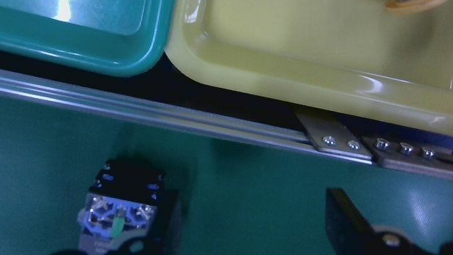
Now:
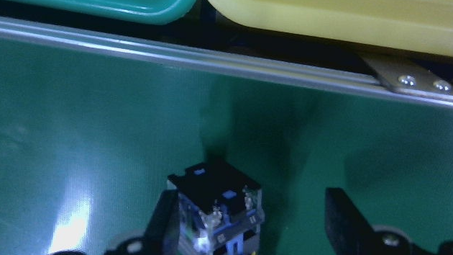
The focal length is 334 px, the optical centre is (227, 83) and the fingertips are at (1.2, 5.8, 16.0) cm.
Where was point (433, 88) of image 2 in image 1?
[347, 148]
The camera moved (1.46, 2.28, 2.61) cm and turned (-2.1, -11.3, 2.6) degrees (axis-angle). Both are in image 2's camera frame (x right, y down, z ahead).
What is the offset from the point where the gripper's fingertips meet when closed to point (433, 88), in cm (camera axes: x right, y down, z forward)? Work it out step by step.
Match in image 1: (347, 148)
Lens distortion: small
Corrected for the turn = (347, 148) rotated by (2.1, 11.3, -2.6) degrees = (430, 134)
Parallax in y = 134 − 88 = 46 px
Pixels from centre = 134 − 83 = 51 px
Depth = (focal length × move down − pixels from centre × move ahead) / parallax = (334 × 2.28 − 51 × 2.61) / 46 = (761.52 − 133.11) / 46 = 628.41 / 46 = 13.7 cm
Right of the camera = (x − centre x) × depth / focal length = (433 − 227) × 13.7 / 334 = 8.4 cm
Down from the camera = (y − centre y) × depth / focal length = (88 − 83) × 13.7 / 334 = 0.2 cm
From the fingertips = (right, down, depth) − fingertips = (8.4, 0.2, 13.7) − (1.2, 5.8, 16.0) = (7.2, -5.6, -2.3) cm
Between the fingers? no
